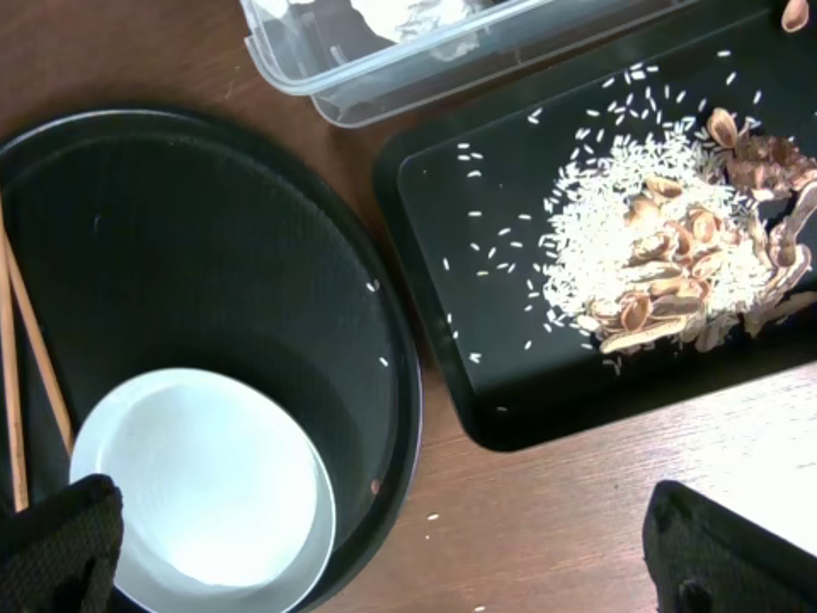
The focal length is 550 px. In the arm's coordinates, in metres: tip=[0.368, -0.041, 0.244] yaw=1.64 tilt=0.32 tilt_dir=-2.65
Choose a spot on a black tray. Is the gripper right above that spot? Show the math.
Black tray: at (542, 392)
Where the gripper would land: (435, 306)
Offset right in the image ≈ 0.067 m
Offset up in the image ≈ -0.051 m
Image right, in the arm's axes = (cos(yaw), sin(yaw)) = (cos(1.64), sin(1.64)) = (-0.069, 0.998)
Image up, in the arm's axes = (-sin(yaw), cos(yaw)) = (-0.998, -0.069)
Move = offset right × image right + offset up × image up = 0.067 × (-0.069, 0.998) + (-0.051) × (-0.998, -0.069) = (0.046, 0.070) m
New position = tip + move = (0.368, -0.041) + (0.046, 0.070) = (0.414, 0.029) m
Distance to move = √(0.046² + 0.070²) = 0.084 m
Lined up (within 0.02 m)? 0.084 ≥ 0.02, so no
